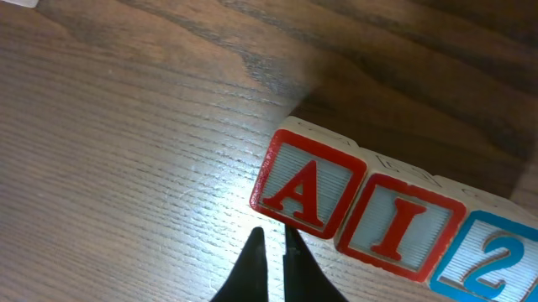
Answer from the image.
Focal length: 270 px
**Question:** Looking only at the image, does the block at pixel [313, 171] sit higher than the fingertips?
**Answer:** yes

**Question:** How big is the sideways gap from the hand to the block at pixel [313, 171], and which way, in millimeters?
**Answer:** right: 14 mm

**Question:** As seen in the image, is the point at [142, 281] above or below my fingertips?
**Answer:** below

